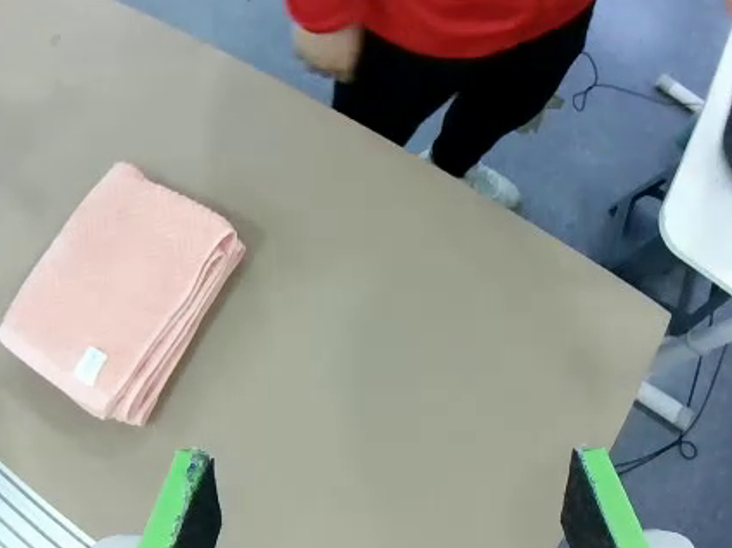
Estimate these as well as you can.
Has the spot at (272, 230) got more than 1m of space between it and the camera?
no

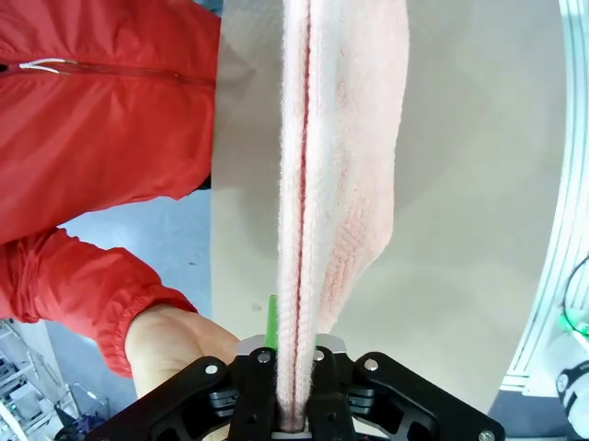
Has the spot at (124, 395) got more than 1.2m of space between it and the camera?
yes

